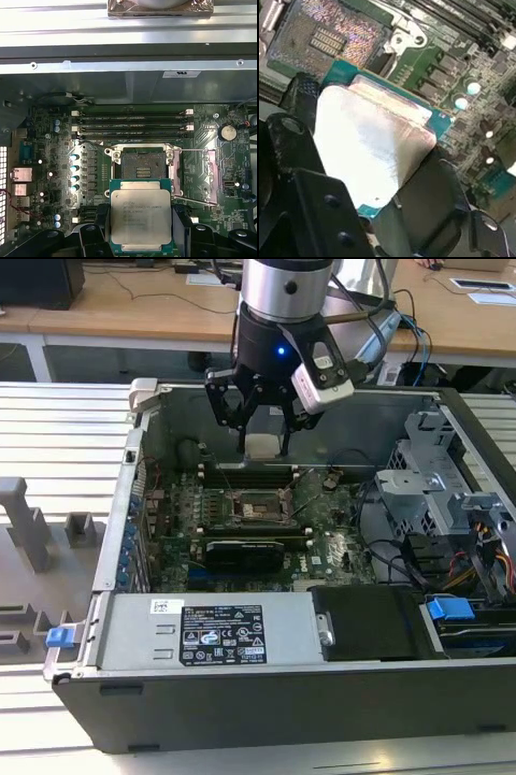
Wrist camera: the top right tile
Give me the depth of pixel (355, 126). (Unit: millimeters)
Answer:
Roughly 140 mm
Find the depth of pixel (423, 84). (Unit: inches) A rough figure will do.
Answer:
Roughly 11 in
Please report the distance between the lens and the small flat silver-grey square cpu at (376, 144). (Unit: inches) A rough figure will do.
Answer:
Roughly 6 in
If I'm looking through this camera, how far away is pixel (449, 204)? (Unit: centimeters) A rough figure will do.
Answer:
Roughly 13 cm
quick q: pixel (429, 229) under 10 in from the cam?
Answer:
Yes
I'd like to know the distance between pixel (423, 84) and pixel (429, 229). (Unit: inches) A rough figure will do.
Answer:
Roughly 6 in
